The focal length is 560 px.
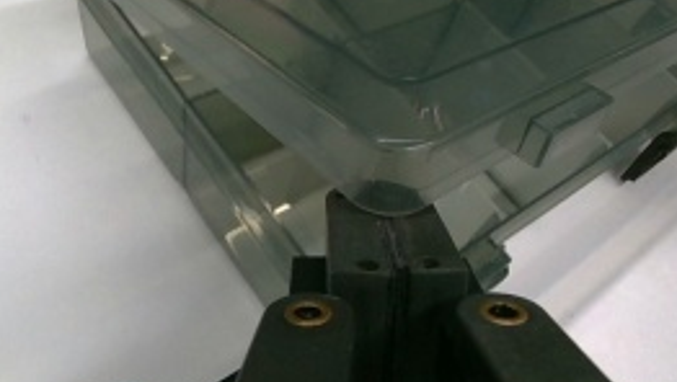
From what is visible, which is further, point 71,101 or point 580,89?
point 71,101

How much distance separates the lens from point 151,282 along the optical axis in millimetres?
147

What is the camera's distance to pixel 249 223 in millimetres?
106

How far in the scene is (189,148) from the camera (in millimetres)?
135

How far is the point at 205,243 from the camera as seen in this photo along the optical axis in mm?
157

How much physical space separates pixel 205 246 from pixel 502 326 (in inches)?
4.09

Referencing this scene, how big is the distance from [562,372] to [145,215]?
0.410 feet

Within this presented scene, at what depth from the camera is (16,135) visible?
0.530ft

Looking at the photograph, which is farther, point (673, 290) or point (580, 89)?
point (673, 290)

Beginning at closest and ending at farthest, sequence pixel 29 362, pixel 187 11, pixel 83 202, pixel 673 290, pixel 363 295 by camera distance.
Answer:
pixel 363 295 → pixel 187 11 → pixel 29 362 → pixel 83 202 → pixel 673 290

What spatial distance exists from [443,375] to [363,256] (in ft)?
0.069

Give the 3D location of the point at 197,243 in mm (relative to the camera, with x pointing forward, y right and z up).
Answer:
(157, -40, -15)

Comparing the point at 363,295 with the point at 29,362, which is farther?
the point at 29,362

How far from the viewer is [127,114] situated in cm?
17.5

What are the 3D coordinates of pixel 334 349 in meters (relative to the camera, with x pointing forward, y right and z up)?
(0.067, 0.000, -0.019)

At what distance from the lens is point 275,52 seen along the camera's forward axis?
9.6cm

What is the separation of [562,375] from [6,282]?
132mm

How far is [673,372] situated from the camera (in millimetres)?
173

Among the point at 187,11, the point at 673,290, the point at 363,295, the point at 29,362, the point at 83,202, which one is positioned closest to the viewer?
the point at 363,295

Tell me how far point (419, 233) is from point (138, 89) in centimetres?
9.9

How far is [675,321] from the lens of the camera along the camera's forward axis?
0.185m

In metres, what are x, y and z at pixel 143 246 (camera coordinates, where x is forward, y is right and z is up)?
(0.152, -0.053, -0.015)

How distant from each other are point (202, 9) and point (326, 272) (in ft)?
0.181
